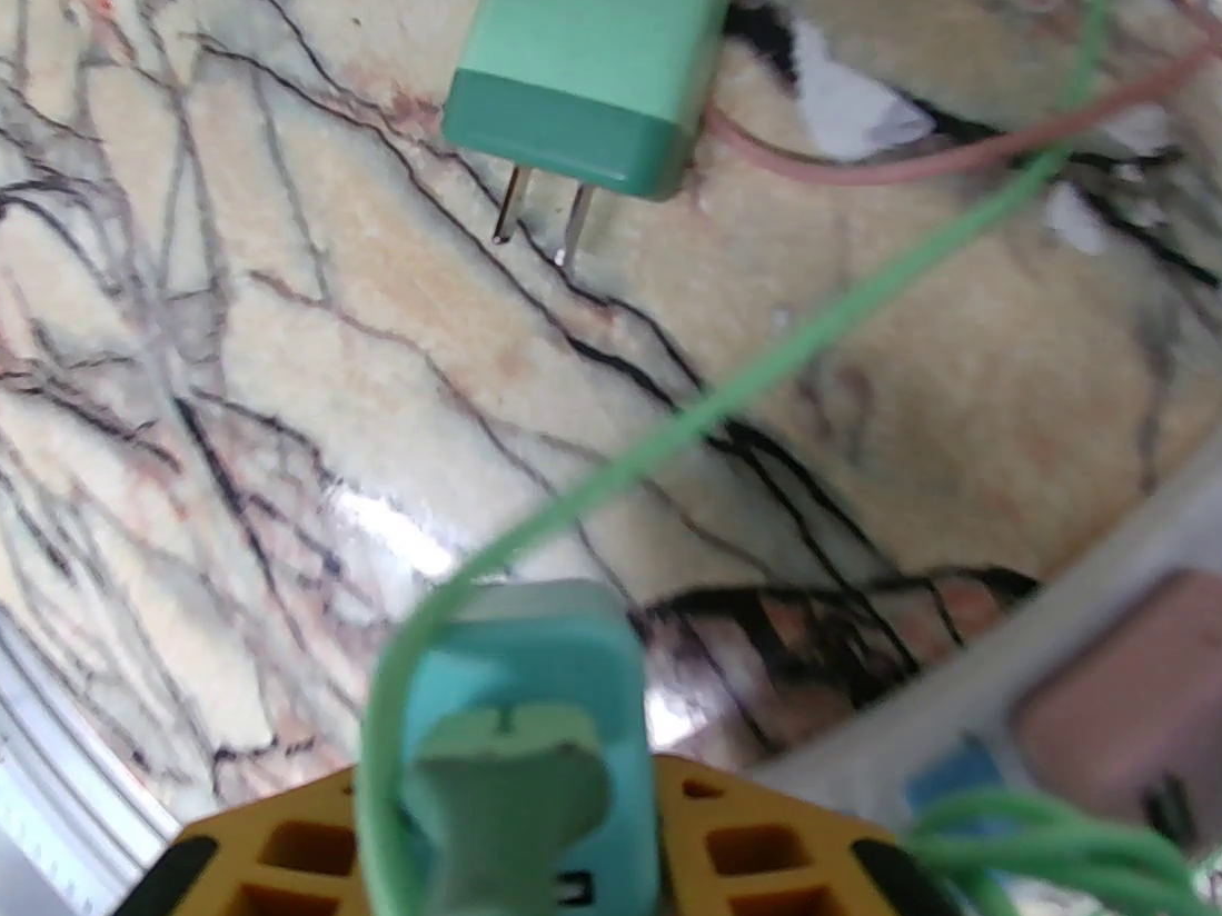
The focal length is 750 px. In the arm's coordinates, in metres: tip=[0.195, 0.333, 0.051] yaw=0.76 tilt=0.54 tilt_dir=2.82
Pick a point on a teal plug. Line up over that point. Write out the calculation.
Teal plug: at (520, 696)
Going straight down, the gripper lands at: (625, 609)
Gap right in the image ≈ 0.003 m
Gap up in the image ≈ 0.018 m (measured in the arm's xy plane; from this camera angle, the point appears below the landing spot)
Image right, in the arm's axes = (cos(yaw), sin(yaw)) = (cos(0.76), sin(0.76)) = (0.725, 0.689)
Image up, in the arm's axes = (-sin(yaw), cos(yaw)) = (-0.689, 0.725)
Move = gap right × image right + gap up × image up = 0.003 × (0.725, 0.689) + 0.018 × (-0.689, 0.725) = (-0.010, 0.015) m
New position = tip + move = (0.195, 0.333) + (-0.010, 0.015) = (0.185, 0.348) m
Length of the move = √((-0.010)² + 0.015²) = 0.018 m
Lined up to begin with (within 0.02 m)? 0.018 < 0.02, so yes
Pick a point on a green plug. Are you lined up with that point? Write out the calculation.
Green plug: at (588, 61)
Going straight down, the gripper lands at: (625, 609)
Gap right in the image ≈ 0.000 m
Gap up in the image ≈ 0.096 m
Image right, in the arm's axes = (cos(yaw), sin(yaw)) = (cos(0.76), sin(0.76)) = (0.725, 0.689)
Image up, in the arm's axes = (-sin(yaw), cos(yaw)) = (-0.689, 0.725)
Move = gap right × image right + gap up × image up = 0.000 × (0.725, 0.689) + 0.096 × (-0.689, 0.725) = (-0.066, 0.070) m
New position = tip + move = (0.195, 0.333) + (-0.066, 0.070) = (0.129, 0.403) m
Length of the move = √((-0.066)² + 0.070²) = 0.096 m
Lined up (within 0.02 m)? 0.096 ≥ 0.02, so no
